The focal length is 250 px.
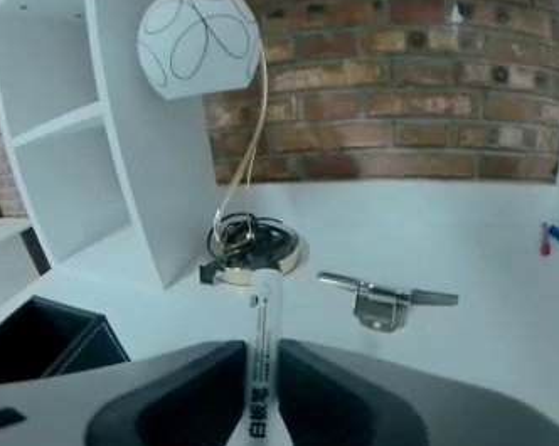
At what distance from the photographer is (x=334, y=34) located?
0.401 m

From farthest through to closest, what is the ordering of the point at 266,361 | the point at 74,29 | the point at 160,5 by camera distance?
the point at 74,29, the point at 160,5, the point at 266,361

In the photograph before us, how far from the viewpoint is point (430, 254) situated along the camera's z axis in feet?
1.174

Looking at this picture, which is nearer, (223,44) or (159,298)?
(223,44)

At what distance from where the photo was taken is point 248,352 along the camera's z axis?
106 mm

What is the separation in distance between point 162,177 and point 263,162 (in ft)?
0.848

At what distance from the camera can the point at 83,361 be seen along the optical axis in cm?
10.8

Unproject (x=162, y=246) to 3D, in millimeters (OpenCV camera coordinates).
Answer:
(-162, 33, 331)

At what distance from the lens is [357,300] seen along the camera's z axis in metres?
0.274

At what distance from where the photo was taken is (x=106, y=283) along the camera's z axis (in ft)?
1.142

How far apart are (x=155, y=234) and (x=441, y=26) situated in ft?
1.970

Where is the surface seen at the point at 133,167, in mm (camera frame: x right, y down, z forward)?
(-175, -67, 275)

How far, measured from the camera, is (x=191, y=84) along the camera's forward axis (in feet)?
0.704

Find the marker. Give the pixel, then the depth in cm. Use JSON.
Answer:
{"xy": [256, 423], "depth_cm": 9.7}

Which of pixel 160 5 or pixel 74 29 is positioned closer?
pixel 160 5

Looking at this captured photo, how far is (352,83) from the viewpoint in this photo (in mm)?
436

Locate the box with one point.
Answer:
[34,340]

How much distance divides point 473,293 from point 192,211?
426 millimetres

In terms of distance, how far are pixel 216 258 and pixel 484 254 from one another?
40.1cm
